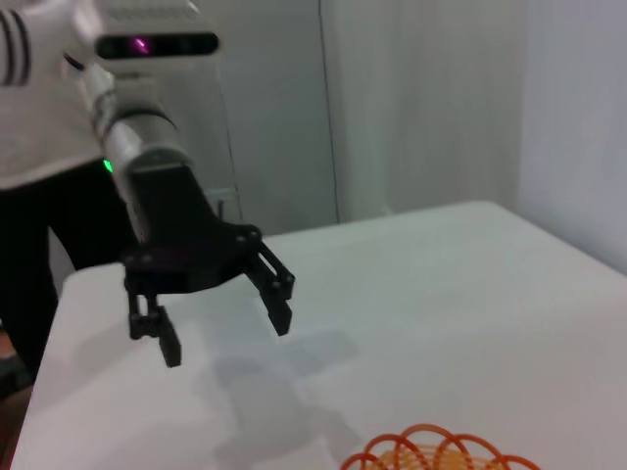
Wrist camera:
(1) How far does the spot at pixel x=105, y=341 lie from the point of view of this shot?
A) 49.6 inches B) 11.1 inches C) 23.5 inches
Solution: C
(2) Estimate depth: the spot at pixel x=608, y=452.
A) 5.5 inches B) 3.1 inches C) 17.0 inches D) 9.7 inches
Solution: C
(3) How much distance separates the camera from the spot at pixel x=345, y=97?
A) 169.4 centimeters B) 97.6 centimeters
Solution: A
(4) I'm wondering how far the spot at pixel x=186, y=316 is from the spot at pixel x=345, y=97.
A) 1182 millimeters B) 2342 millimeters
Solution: A
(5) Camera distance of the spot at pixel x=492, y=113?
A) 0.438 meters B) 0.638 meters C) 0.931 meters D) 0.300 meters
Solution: C
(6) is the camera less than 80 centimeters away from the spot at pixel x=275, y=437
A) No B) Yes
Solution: B
